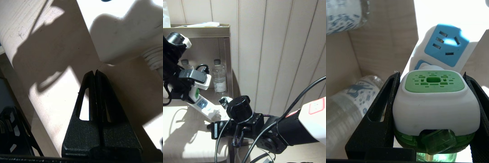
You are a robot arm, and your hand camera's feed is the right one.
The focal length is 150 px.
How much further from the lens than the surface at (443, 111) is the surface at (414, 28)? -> 0.144m.
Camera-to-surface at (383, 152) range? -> 0.058m.
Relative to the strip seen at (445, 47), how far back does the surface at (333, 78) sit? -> 0.143m.
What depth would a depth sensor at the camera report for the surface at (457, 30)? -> 0.120m.
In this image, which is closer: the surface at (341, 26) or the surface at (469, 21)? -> The surface at (469, 21).
